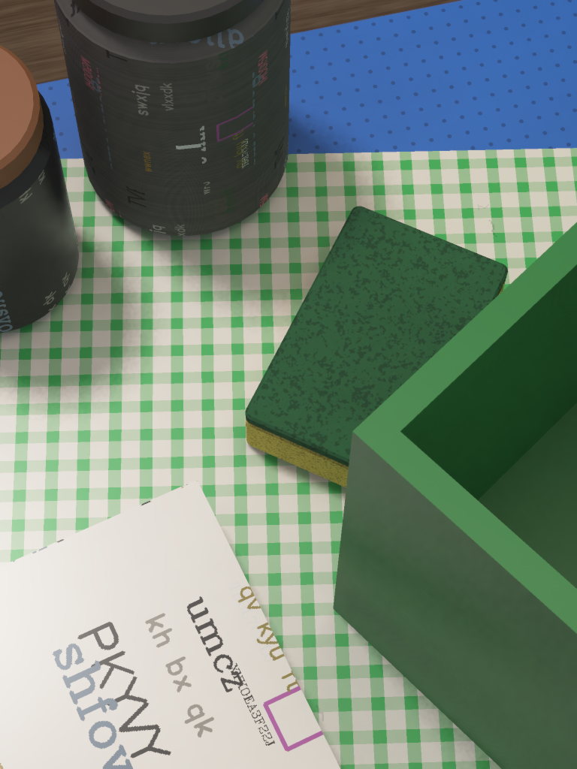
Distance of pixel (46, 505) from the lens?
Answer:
65.9 cm.
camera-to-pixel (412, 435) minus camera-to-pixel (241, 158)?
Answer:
-16.2 cm.
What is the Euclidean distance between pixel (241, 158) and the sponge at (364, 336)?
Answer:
8.6 cm.
